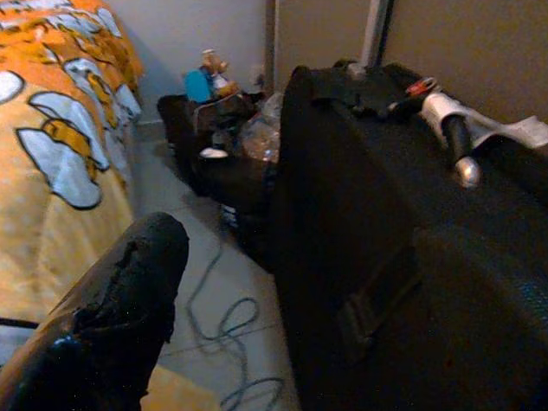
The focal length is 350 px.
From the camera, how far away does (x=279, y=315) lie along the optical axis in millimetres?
919

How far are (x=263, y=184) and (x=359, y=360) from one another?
2.031 ft

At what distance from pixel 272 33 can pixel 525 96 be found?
1070 mm

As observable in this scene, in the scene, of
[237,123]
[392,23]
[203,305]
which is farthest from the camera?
[237,123]

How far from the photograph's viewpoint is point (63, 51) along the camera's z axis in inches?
26.74

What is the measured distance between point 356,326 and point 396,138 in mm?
232

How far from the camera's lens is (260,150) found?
98.0 centimetres

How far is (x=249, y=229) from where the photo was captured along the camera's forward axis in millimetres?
1027

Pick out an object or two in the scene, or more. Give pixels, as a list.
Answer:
- grey cable (228, 326)

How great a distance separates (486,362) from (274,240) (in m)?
0.82

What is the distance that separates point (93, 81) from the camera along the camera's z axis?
682mm

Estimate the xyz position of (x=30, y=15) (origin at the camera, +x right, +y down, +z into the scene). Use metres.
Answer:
(-0.582, -0.456, 0.841)

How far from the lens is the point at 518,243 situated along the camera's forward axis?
0.30 metres

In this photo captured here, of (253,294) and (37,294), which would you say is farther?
(253,294)

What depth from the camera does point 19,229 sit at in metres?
0.32

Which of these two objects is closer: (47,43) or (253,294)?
(47,43)

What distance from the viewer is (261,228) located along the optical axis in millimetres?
1006

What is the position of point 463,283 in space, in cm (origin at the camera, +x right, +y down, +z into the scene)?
(4.2, 1.7, 7.8)
